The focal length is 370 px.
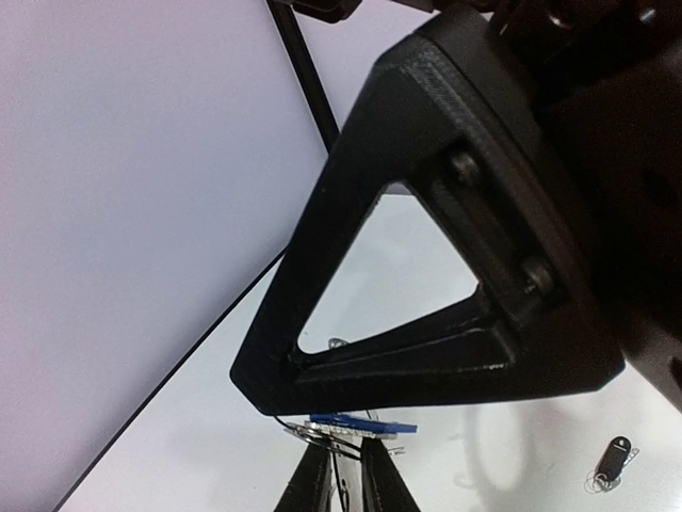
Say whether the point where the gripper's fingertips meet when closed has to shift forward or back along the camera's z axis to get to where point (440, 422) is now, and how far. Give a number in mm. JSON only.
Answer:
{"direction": "forward", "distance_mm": 245}

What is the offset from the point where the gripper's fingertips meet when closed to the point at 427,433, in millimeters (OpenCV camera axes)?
(94, 124, 241)

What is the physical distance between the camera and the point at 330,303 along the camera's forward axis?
54.1 cm

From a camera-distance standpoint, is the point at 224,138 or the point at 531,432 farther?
the point at 224,138

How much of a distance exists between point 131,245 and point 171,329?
156 mm

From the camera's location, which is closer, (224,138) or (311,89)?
(224,138)

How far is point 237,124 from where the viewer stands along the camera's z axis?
59.6 cm

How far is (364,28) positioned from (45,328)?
70.2 centimetres

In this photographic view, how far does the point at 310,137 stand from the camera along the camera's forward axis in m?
0.736

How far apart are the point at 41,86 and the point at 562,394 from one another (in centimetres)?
57.2

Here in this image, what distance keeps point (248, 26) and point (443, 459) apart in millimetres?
717

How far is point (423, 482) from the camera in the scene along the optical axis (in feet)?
0.963

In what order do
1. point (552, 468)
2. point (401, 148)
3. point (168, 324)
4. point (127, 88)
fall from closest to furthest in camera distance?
1. point (401, 148)
2. point (552, 468)
3. point (127, 88)
4. point (168, 324)

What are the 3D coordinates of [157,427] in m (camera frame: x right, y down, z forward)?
(-0.256, 0.248, 0.454)

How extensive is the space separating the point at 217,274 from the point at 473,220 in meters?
0.608

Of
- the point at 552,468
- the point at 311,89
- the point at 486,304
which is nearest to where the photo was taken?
the point at 486,304

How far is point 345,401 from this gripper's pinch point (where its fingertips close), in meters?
0.028

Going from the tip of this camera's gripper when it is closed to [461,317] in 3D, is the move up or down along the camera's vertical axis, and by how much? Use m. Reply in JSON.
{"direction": "up", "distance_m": 0.040}

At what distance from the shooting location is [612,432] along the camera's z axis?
248mm

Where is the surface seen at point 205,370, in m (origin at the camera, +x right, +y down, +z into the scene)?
(-0.194, 0.172, 0.517)

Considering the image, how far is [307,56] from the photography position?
0.658 m

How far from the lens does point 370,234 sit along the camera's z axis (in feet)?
2.116

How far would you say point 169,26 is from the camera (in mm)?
458

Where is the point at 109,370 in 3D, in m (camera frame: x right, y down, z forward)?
(-0.349, 0.177, 0.480)

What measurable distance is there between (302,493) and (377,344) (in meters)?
0.038

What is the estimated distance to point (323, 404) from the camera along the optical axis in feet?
0.254

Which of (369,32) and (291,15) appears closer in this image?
(369,32)
